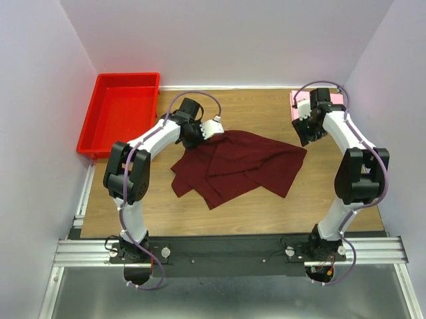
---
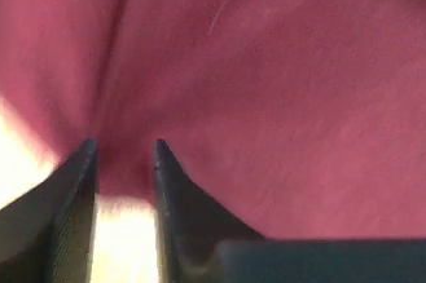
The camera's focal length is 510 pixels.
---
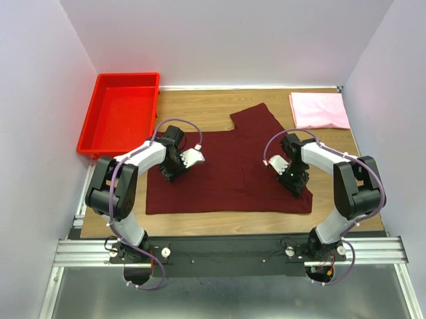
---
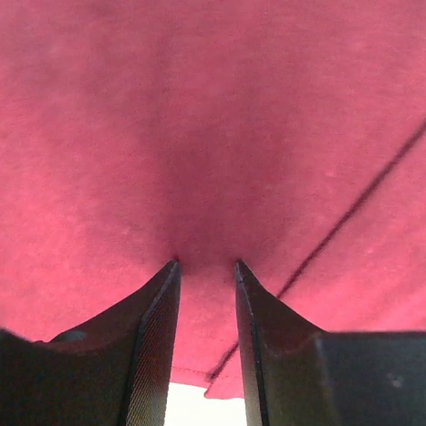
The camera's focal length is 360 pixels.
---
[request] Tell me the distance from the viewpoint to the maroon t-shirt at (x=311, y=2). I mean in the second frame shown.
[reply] 16 cm
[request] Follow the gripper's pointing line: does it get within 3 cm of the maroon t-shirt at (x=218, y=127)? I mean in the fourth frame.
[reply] no
